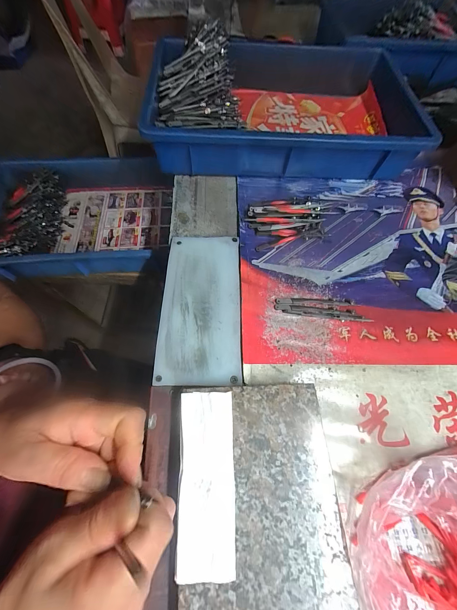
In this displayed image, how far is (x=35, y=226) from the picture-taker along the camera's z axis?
520mm

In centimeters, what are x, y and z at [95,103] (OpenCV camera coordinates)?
(-47.8, -72.6, 87.8)

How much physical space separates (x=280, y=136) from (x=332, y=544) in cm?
44.4

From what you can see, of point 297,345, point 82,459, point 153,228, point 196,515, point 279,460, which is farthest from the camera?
point 153,228

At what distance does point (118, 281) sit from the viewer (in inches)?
21.73

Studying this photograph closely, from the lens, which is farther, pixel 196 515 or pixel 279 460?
pixel 279 460

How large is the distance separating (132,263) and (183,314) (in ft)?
0.85

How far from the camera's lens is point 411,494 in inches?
7.73

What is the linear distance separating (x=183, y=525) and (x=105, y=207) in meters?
0.65

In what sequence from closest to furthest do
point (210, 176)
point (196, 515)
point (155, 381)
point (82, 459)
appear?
point (82, 459), point (196, 515), point (155, 381), point (210, 176)

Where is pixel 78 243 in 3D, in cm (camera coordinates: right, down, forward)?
(-34.2, -14.0, 55.6)

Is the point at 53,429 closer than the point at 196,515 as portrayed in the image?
Yes

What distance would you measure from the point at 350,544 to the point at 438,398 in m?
0.17

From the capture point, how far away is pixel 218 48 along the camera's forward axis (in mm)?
416

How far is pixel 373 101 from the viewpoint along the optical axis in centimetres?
48.5

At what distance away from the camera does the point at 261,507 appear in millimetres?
201

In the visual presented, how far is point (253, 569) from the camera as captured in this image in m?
0.18

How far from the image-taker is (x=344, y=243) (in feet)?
1.17

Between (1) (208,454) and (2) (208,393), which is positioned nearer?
(1) (208,454)

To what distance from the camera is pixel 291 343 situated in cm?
28.7

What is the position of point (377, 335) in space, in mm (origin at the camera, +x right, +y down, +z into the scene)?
(182, 37, 298)

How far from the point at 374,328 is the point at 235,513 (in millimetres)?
246

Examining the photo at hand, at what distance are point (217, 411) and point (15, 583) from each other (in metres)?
0.15
